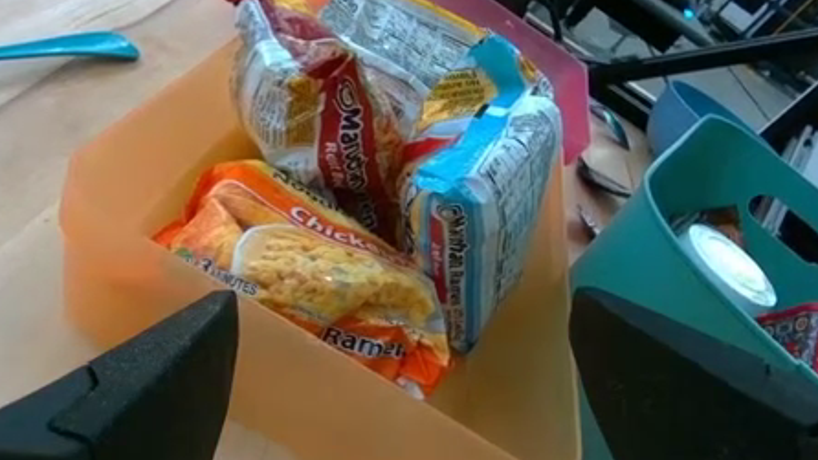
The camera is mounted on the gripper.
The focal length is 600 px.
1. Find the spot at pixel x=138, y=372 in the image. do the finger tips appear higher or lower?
Higher
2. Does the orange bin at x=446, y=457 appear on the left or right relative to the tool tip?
Right
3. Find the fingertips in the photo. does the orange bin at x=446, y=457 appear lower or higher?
Lower
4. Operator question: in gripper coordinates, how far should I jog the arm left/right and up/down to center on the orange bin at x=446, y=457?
Right 2.0 centimeters / down 8.4 centimeters
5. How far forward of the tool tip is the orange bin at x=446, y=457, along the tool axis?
5.4 centimeters
